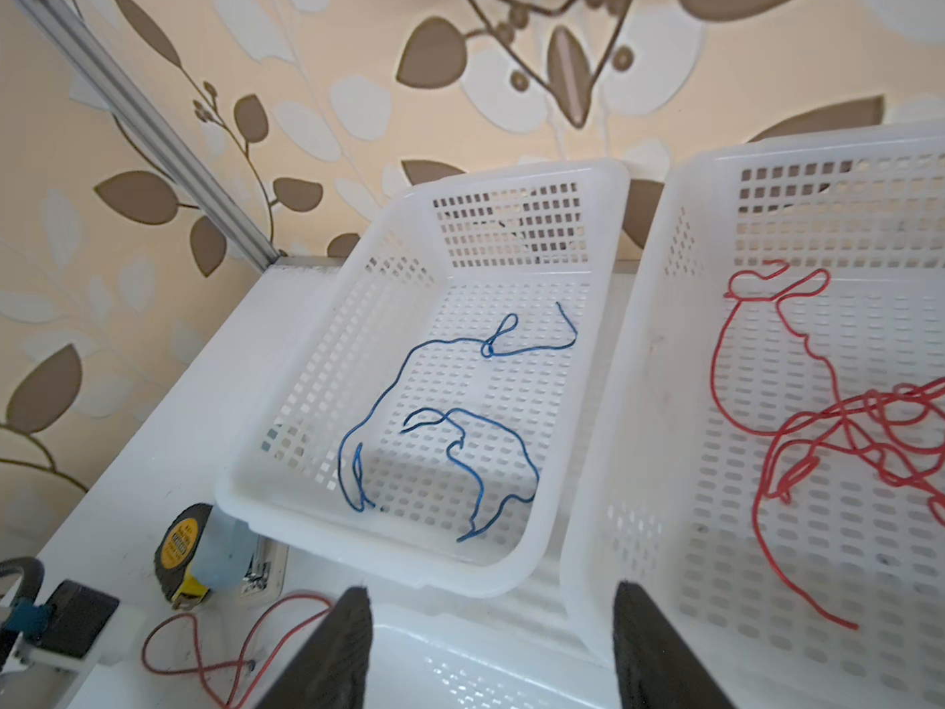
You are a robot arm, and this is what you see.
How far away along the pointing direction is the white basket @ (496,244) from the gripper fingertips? Roughly 42.5 centimetres.
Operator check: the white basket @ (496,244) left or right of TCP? Right.
